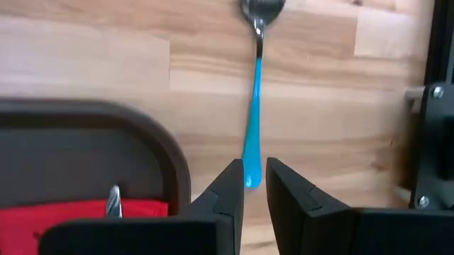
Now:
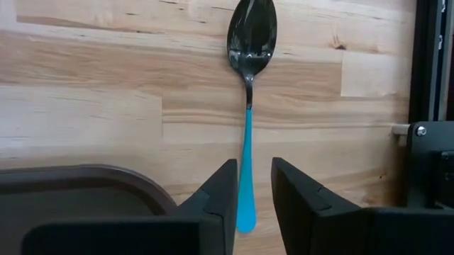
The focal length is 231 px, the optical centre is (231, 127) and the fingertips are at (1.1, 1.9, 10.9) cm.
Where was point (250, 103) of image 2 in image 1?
[260, 54]
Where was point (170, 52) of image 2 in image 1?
out of view
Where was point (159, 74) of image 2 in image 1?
[167, 16]
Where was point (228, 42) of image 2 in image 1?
out of view
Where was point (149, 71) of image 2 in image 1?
[157, 13]
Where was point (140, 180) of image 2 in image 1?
[150, 125]
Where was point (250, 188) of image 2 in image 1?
[256, 145]
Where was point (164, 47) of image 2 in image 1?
out of view
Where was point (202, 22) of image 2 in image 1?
out of view
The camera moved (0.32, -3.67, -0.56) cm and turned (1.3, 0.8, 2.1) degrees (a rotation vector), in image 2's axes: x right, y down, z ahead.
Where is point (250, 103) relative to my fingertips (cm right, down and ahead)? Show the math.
Match in image 1: (260, 54)
Lens distortion: small
Without the rotation = (260, 54) rotated by (-1.3, -0.8, -2.1) degrees = (254, 59)
Disparity in y = 59 - 103 = -44 px
Pixels from centre = 59 - 127 = -68 px
Depth = (focal length × move down - pixels from centre × move ahead) / disparity = (231 × (-3.67) - (-68) × (-0.56)) / (-44) = (-847.77 - 38.08) / (-44) = -885.85 / (-44) = 20.1 cm
Right of the camera = (x - centre x) × depth / focal length = (250 - 231) × 20.1 / 231 = 1.7 cm
Down from the camera = (y - centre y) × depth / focal length = (103 - 127) × 20.1 / 231 = -2.1 cm
From the fingertips = (right, down, depth) - fingertips = (1.7, -2.1, 20.1) - (1.1, 1.9, 10.9) = (0.6, -4.0, 9.2) cm
Between the fingers? no
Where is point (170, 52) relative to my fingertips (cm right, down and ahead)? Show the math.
Match in image 1: out of view, so can't triangulate
Depth ≈ 18.4 cm
Right of the camera = (x - centre x) × depth / focal length = (170 - 231) × 18.4 / 231 = -4.9 cm
Down from the camera = (y - centre y) × depth / focal length = (52 - 127) × 18.4 / 231 = -6.0 cm
From the fingertips = (right, down, depth) - fingertips = (-4.9, -6.0, 18.4) - (1.1, 1.9, 10.9) = (-6.0, -7.9, 7.5) cm
Between the fingers? no
